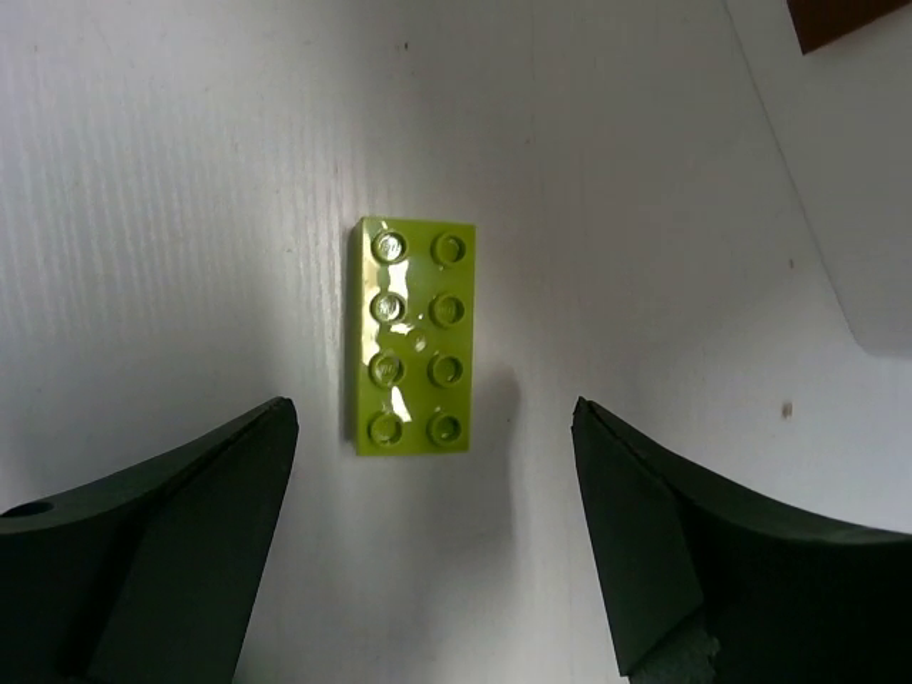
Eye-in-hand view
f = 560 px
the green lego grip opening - 3.2cm.
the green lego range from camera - 14.8cm.
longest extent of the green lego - 6.2cm.
